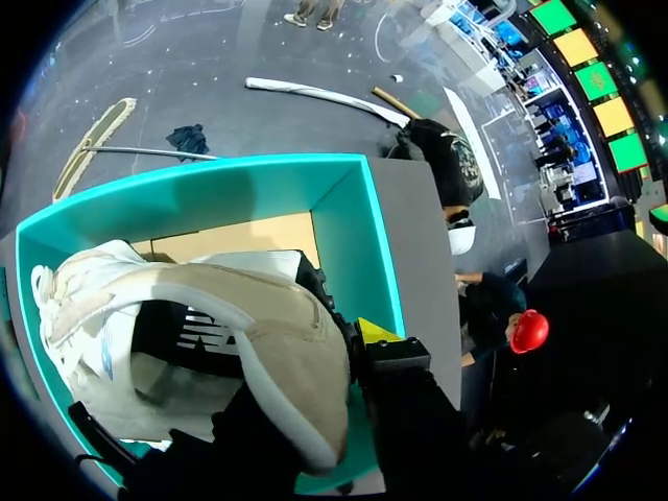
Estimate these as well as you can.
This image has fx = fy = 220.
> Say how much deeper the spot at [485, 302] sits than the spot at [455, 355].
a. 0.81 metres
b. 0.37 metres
a
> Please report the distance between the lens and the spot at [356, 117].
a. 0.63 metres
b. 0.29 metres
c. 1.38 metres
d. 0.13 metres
c
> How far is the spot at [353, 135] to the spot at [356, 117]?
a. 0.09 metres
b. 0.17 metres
b
